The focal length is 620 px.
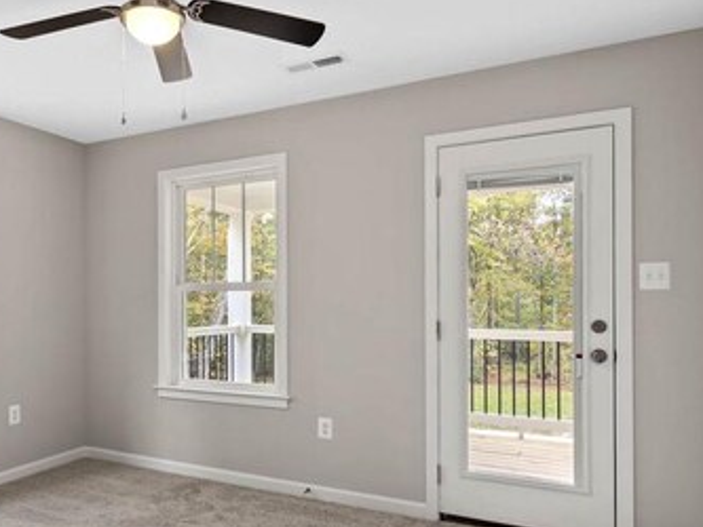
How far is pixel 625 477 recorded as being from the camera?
3.25m

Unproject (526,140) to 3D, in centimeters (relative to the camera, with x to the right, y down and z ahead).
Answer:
(87, -63, 352)

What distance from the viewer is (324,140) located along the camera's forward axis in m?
3.95

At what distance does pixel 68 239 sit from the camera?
4.45 meters

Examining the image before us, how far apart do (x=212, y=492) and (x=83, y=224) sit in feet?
7.48

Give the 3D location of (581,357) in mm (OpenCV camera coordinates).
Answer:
(1109, 480, 3363)

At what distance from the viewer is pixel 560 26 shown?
3.14 m

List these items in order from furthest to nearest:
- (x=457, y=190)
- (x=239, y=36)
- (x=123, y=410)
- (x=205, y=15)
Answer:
1. (x=123, y=410)
2. (x=457, y=190)
3. (x=239, y=36)
4. (x=205, y=15)

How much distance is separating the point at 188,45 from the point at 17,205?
1.90 m

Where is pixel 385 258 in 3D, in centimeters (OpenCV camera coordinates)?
(17, -2, 375)

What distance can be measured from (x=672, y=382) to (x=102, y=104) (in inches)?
135

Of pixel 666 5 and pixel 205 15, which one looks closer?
pixel 205 15

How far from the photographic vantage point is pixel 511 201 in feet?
11.6

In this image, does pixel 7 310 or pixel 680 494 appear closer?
pixel 680 494

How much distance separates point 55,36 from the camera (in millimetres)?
2805

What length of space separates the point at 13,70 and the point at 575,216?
302cm

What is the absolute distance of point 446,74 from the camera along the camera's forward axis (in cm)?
368

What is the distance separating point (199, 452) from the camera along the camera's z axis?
4.16 meters

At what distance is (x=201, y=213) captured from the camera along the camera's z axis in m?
4.38

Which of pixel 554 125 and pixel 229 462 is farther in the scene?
pixel 229 462

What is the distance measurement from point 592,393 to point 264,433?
191cm

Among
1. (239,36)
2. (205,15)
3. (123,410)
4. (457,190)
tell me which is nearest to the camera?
(205,15)

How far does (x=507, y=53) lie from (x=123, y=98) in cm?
215
